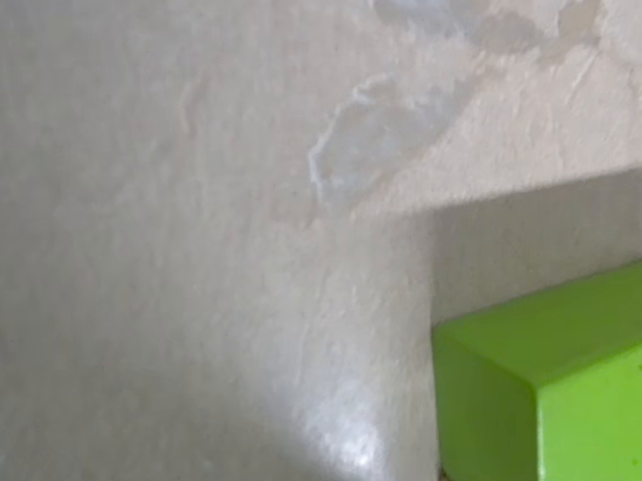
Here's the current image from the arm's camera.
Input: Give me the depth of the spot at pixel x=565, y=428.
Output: 7.9 cm
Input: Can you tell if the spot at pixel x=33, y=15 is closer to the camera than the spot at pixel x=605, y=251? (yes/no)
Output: yes
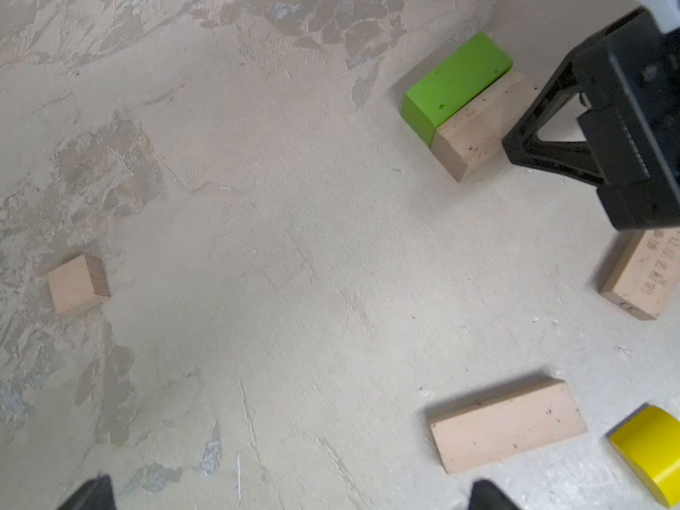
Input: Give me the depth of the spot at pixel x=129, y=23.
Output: 32.3 cm
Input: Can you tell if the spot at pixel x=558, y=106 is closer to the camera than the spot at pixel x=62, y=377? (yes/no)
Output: yes
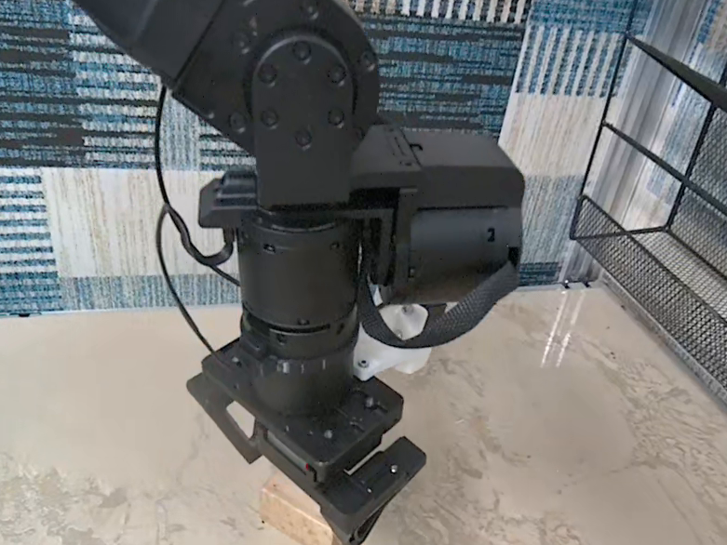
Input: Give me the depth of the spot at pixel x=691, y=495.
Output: 48.9 cm
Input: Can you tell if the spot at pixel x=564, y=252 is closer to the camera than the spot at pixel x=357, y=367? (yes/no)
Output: no
